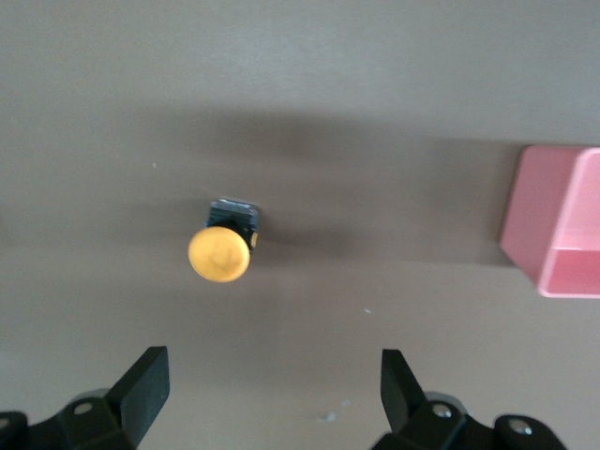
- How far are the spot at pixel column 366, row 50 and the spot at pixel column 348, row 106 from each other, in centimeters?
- 4.2 cm.
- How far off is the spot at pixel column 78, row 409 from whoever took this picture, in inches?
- 4.1 in.
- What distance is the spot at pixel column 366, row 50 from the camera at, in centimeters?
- 26.8 cm.
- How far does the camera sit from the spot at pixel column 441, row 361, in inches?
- 14.6 in.
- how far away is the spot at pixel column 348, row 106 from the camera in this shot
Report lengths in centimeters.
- 28.1 cm.
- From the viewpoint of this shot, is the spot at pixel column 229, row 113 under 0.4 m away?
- Yes.
